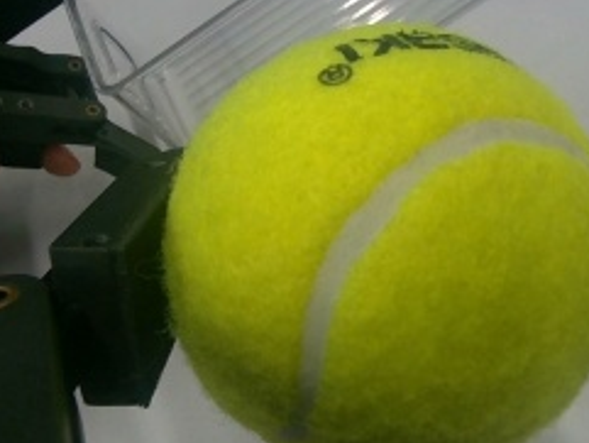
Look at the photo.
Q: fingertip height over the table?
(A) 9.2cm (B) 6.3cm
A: A
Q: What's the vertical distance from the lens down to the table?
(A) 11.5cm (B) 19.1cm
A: B
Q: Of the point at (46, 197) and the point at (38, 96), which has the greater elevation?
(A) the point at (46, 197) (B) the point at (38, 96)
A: B
